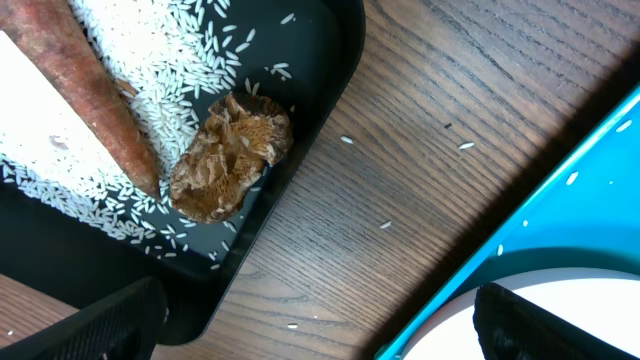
After exchanging the two side halves of this picture, would the right half contain the part of the black tray at column 61, row 256? -> Yes.
If a wipe transition reveals the image starting from the right edge, is the gripper revealed after or before the sausage at column 38, row 24? -> Before.
